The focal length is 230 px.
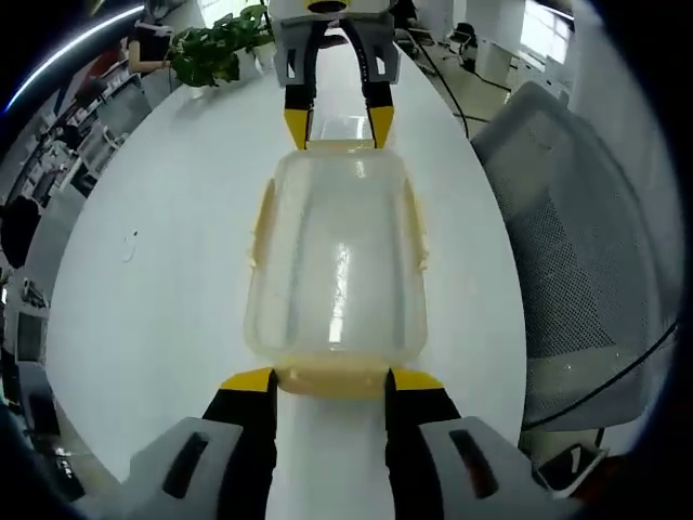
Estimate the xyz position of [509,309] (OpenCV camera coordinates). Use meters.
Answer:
(0.176, 0.049, 0.193)

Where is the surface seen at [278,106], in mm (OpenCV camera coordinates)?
(-139, -336, 396)

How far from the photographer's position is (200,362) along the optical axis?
205 millimetres

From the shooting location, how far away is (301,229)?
162 millimetres

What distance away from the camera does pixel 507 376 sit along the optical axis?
167 mm

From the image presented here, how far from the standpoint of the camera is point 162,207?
318 mm

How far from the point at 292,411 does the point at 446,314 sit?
0.174 metres

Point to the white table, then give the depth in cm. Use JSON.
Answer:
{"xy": [164, 282], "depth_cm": 25.3}

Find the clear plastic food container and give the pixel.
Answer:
(336, 267)

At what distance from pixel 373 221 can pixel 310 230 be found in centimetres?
4.6

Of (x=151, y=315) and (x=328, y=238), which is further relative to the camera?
(x=151, y=315)

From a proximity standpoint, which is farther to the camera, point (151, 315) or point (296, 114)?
point (151, 315)

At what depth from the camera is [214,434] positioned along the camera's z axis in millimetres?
48

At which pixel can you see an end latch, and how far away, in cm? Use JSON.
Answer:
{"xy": [330, 381], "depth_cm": 10.9}

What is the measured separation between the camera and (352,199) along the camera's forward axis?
17.0cm

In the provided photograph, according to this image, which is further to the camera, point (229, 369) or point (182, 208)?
point (182, 208)

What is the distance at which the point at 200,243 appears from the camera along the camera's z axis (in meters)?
0.269

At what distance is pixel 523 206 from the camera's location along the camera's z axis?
0.792ft

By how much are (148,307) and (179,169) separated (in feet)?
0.952

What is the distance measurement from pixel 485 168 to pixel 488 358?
0.292 meters
